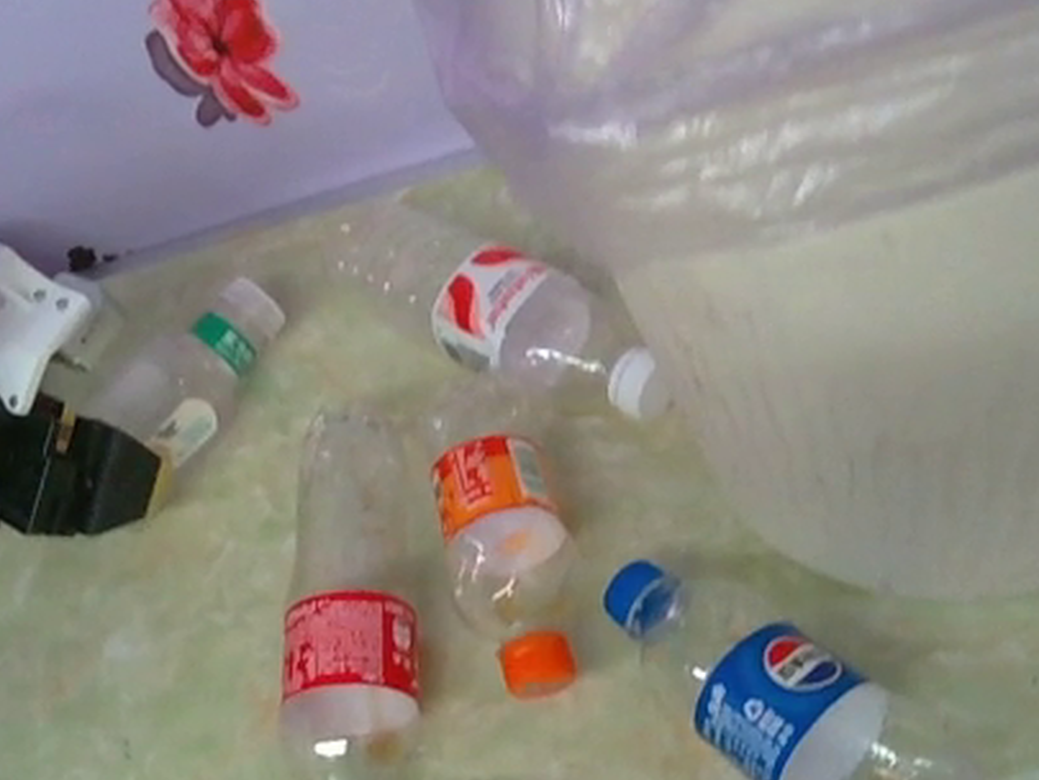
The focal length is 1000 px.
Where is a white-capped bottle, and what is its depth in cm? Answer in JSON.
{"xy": [509, 314], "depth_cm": 48.8}
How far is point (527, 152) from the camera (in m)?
0.219
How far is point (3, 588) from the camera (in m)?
0.620
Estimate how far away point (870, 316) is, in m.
0.242
